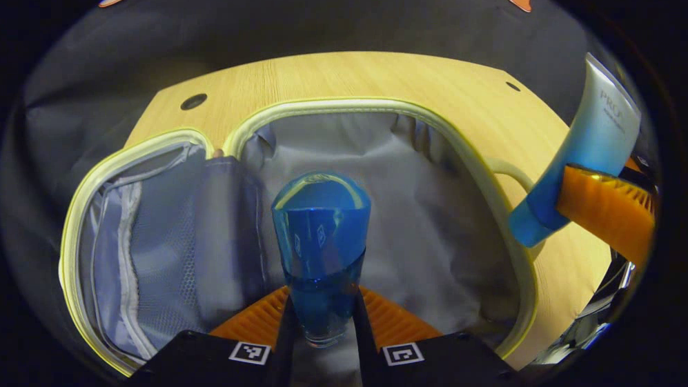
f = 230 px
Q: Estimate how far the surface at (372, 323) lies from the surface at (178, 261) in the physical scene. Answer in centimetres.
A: 16.8 centimetres.
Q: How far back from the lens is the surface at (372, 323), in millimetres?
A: 93 millimetres.
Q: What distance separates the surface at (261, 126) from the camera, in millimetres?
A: 213 millimetres.
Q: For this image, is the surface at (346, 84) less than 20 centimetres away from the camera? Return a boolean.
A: False
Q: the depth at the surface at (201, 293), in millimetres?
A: 111 millimetres.
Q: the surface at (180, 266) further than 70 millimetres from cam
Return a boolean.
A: True
